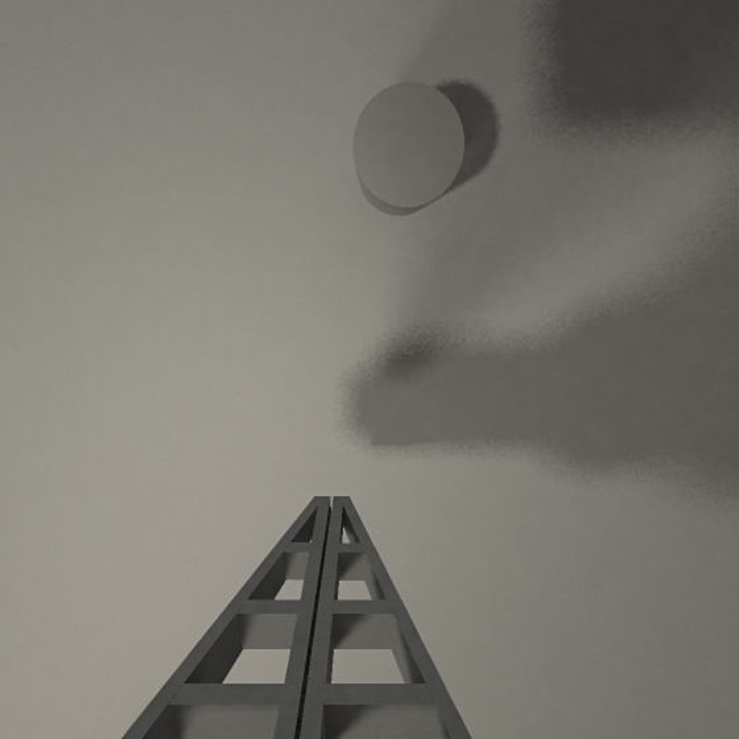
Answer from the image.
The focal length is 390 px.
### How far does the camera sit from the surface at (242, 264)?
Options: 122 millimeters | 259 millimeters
122 millimeters

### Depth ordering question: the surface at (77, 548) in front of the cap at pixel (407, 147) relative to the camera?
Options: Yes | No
No

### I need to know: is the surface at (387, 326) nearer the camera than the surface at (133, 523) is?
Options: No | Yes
Yes

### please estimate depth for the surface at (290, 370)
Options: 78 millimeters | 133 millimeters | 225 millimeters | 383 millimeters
133 millimeters

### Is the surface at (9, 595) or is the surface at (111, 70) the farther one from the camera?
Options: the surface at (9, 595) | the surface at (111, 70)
the surface at (9, 595)

